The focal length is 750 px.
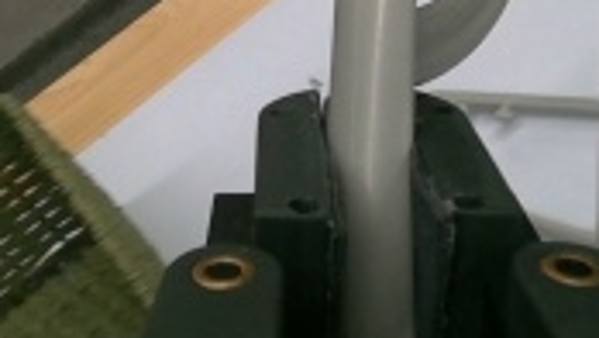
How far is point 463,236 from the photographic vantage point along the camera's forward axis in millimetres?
80

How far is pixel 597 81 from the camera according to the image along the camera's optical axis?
1.347 feet

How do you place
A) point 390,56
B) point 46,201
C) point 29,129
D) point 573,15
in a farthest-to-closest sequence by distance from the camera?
point 573,15 → point 46,201 → point 29,129 → point 390,56

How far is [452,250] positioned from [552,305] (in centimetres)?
1.4

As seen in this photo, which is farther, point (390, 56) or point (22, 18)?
point (22, 18)

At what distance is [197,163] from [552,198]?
0.662 ft

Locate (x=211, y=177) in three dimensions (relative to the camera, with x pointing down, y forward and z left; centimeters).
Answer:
(0.4, 44.3, 5.2)

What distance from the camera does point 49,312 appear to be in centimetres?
41.4

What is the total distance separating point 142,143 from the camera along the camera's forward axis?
18.56 inches

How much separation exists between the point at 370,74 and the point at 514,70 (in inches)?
14.05

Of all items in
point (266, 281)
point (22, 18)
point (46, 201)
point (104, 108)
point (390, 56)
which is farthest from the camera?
point (22, 18)

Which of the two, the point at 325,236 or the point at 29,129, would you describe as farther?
the point at 29,129

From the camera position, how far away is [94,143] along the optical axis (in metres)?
0.481

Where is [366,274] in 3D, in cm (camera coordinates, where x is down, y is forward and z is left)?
(1.2, 8.9, -0.8)

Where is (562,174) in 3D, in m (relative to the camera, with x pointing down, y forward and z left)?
(0.002, 0.388, -0.135)

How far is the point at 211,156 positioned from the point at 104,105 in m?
0.114

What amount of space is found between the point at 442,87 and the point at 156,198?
180 millimetres

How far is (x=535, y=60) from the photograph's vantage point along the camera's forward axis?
0.429m

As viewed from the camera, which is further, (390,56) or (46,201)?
(46,201)

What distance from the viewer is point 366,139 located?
92 millimetres

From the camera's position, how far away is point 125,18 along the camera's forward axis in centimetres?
147.5

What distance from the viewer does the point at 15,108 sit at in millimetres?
345
